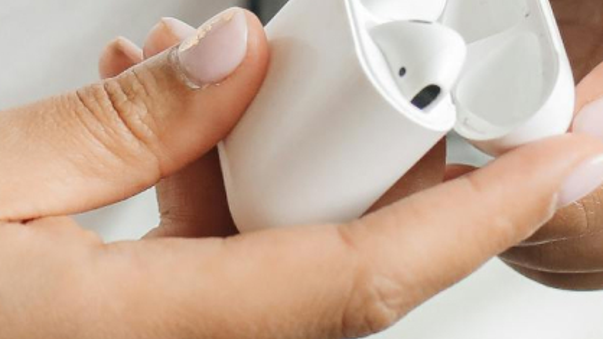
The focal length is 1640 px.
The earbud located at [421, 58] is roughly 0.7 inches across.
